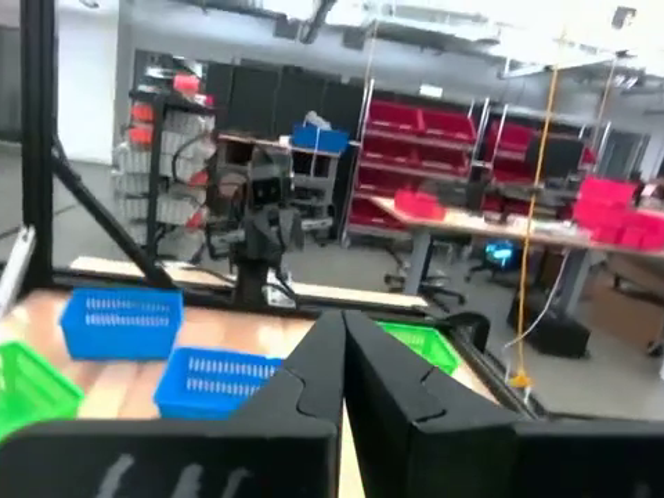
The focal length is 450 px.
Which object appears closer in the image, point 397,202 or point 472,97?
point 397,202

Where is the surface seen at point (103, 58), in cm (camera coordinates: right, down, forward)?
(-191.0, -158.9, 356.0)

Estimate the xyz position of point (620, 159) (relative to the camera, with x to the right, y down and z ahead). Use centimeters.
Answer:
(278.0, -86.5, 458.9)

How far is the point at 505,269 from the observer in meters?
3.955

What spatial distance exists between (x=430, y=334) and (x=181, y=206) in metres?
1.962

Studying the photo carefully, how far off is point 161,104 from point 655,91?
462.9cm

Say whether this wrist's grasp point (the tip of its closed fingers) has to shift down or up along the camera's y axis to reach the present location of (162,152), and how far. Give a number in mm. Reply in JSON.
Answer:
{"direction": "up", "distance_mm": 500}

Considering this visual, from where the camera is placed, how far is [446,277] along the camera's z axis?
358.8cm

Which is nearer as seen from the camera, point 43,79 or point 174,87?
point 43,79

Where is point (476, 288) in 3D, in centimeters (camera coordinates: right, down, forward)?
(115.4, 31.9, 372.5)

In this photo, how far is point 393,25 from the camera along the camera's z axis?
13.465 feet

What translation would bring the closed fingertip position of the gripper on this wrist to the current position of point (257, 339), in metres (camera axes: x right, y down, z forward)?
(-0.110, 0.115, 0.543)

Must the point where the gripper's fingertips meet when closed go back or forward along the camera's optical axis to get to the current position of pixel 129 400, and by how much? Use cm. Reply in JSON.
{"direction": "forward", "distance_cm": 35.5}

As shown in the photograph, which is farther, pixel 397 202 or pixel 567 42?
pixel 567 42

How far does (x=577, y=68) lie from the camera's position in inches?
177.02

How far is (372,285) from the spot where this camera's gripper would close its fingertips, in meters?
3.311

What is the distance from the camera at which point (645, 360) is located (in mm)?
2823

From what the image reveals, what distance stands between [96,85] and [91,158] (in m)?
0.620

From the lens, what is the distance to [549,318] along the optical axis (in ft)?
9.142

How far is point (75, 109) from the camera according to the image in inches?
142.14

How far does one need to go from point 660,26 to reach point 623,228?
7.849 feet

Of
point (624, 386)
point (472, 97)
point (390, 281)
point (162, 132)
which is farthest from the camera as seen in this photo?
point (472, 97)

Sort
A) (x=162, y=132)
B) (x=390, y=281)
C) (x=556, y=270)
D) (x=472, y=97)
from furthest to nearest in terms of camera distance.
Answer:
(x=472, y=97) → (x=390, y=281) → (x=556, y=270) → (x=162, y=132)

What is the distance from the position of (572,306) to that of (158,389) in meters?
3.077

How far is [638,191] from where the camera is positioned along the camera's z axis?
2701mm

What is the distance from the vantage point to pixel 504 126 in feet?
13.445

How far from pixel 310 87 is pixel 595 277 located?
259.3 cm
